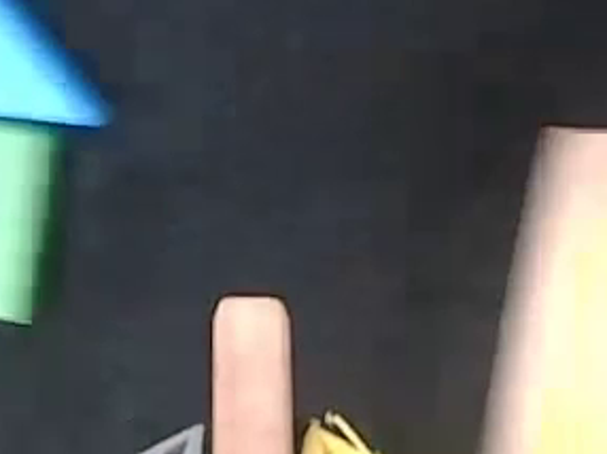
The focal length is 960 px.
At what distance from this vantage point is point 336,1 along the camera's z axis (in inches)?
6.56

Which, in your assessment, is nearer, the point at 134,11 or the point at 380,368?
the point at 134,11

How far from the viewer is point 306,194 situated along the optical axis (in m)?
0.177

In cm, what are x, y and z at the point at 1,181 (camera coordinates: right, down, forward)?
(-5.2, -0.8, 16.6)

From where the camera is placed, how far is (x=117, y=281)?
182mm

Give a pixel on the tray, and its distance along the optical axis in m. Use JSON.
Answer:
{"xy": [527, 342], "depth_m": 0.182}

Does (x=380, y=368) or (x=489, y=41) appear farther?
(x=380, y=368)

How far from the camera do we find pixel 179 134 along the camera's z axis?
6.82 inches

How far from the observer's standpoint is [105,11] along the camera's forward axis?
6.54 inches

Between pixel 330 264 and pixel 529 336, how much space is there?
40 millimetres

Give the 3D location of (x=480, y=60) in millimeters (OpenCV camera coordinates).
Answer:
(30, -29, 170)

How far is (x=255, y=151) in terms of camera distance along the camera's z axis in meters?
0.175

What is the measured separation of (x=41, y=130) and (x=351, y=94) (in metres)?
0.054

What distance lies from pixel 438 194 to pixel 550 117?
0.077ft

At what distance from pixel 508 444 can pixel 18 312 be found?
98mm

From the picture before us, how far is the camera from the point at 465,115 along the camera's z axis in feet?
0.569

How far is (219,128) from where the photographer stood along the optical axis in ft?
0.568
